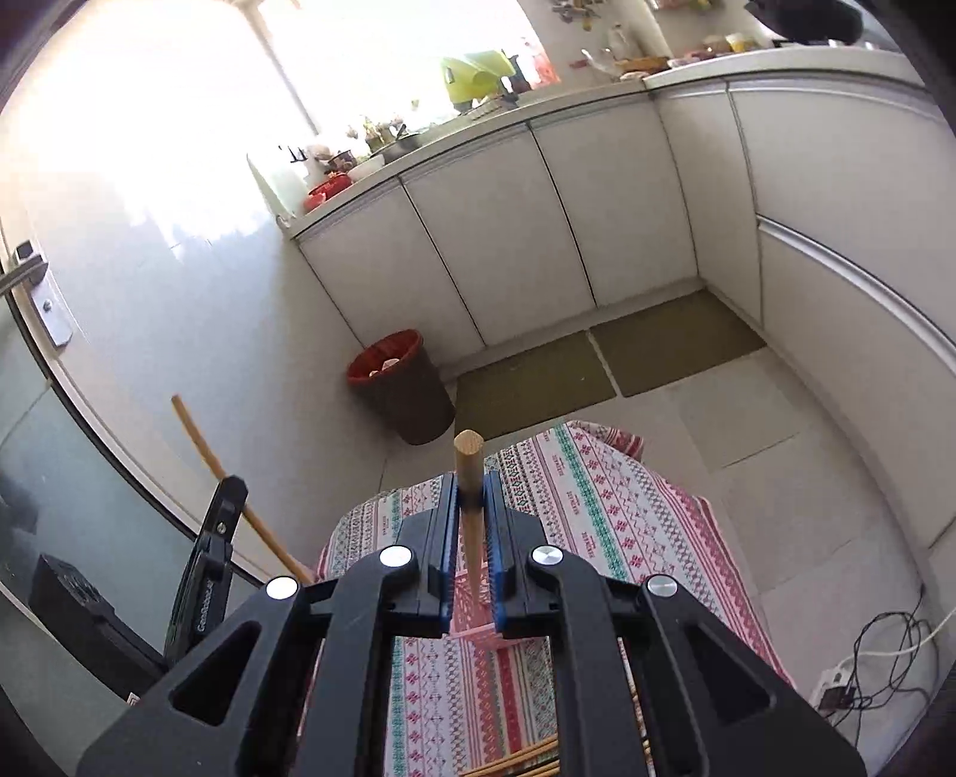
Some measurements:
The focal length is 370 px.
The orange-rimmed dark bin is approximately 22.9 cm in width.
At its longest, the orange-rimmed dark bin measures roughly 36.7 cm.
